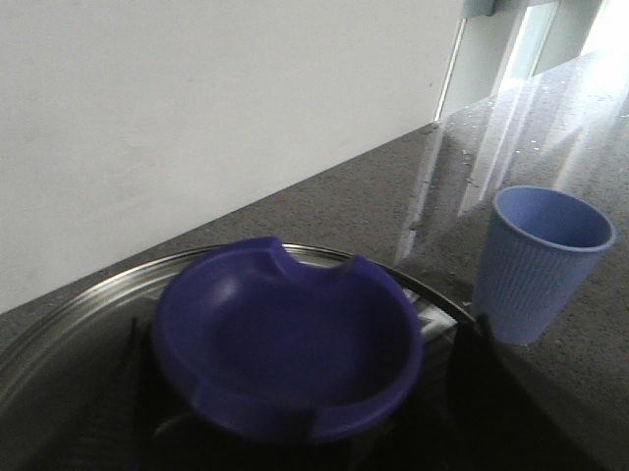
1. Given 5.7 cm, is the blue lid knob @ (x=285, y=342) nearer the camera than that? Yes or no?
No.
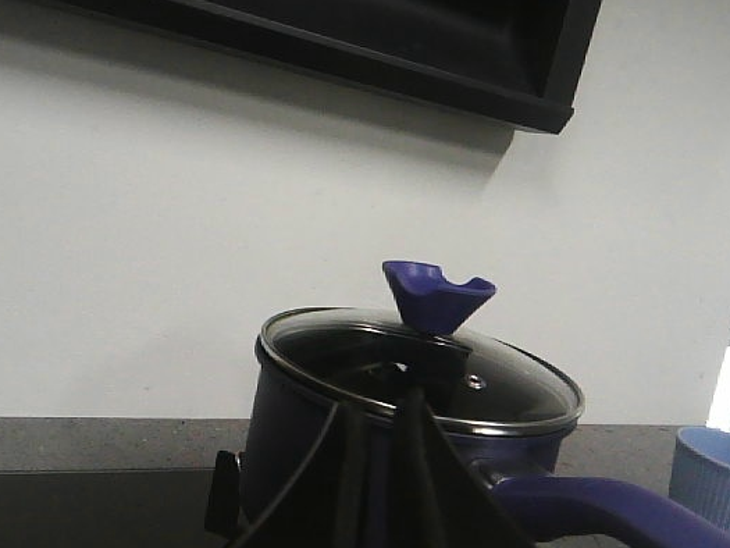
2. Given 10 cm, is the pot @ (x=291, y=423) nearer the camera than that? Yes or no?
No.
